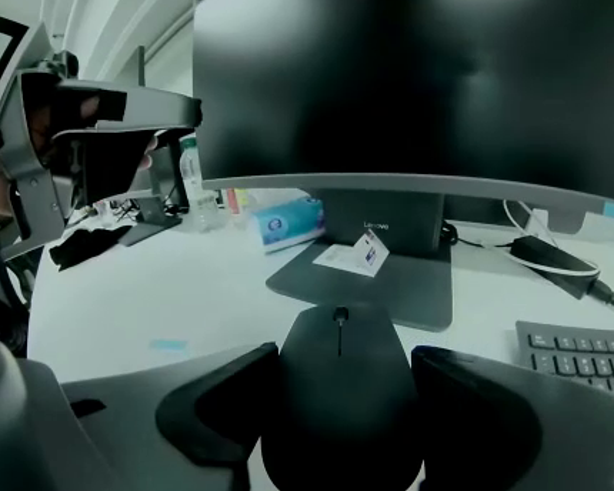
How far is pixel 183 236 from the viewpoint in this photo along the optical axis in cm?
50.4

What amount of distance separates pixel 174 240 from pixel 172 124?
1.332 ft

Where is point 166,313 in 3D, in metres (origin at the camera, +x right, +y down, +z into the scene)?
(-0.173, 0.082, 0.243)

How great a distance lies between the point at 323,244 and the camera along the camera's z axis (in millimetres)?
329

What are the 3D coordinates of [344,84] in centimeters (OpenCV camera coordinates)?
(3.0, -14.8, 16.8)

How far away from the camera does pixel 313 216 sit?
1.183 feet

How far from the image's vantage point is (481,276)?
8.35 inches

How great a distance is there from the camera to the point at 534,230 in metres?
0.26

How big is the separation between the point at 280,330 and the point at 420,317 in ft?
0.43

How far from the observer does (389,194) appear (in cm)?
25.0

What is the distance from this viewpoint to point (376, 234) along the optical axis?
0.28 m

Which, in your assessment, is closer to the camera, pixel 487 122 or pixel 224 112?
pixel 487 122

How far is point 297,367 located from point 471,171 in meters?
0.19

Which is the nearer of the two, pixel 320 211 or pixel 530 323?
pixel 530 323

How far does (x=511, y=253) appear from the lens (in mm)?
227

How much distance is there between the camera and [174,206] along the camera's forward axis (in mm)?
715

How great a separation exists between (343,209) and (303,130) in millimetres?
123

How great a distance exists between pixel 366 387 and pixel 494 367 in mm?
52

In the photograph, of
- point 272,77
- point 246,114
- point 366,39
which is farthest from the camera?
point 246,114

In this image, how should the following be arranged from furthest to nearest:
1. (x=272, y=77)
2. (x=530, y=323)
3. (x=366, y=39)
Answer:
(x=272, y=77)
(x=366, y=39)
(x=530, y=323)

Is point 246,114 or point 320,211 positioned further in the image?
point 320,211

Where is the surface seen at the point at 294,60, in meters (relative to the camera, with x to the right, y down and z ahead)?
(-0.020, -0.189, 0.183)
